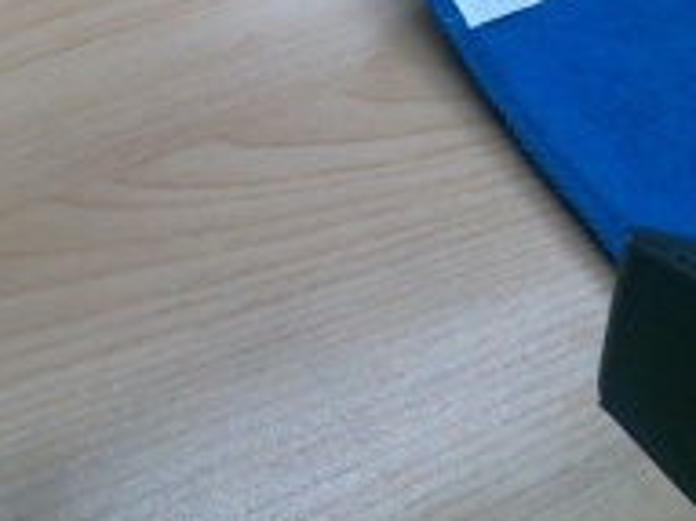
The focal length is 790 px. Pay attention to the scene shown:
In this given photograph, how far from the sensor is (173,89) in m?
0.167

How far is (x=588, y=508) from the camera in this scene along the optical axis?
0.137m

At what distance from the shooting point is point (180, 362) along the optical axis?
0.445 feet

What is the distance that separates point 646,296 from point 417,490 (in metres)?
0.054

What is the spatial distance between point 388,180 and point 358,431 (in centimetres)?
5.3

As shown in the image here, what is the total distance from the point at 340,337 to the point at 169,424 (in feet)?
0.112

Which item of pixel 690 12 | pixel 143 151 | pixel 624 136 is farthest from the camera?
pixel 690 12

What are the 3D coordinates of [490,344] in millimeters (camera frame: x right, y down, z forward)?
(24, 15, 148)

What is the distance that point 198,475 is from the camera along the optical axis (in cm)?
12.7

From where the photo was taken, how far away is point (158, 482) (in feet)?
0.410

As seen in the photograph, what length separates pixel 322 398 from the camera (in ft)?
0.450

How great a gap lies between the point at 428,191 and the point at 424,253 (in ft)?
0.049

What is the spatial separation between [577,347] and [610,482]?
23mm

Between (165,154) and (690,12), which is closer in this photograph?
(165,154)

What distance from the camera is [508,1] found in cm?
18.7

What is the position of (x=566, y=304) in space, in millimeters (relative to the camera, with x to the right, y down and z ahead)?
(38, 8, 155)

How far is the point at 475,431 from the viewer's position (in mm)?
140

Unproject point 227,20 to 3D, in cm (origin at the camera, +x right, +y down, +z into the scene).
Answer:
(-2.8, -5.6, 18.0)

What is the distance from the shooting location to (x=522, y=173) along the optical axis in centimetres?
17.0

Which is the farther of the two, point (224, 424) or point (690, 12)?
point (690, 12)

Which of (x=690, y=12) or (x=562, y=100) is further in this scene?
(x=690, y=12)

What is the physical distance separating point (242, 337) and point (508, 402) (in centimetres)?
4.6

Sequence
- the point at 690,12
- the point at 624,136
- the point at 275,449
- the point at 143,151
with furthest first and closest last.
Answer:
the point at 690,12 > the point at 624,136 > the point at 143,151 > the point at 275,449
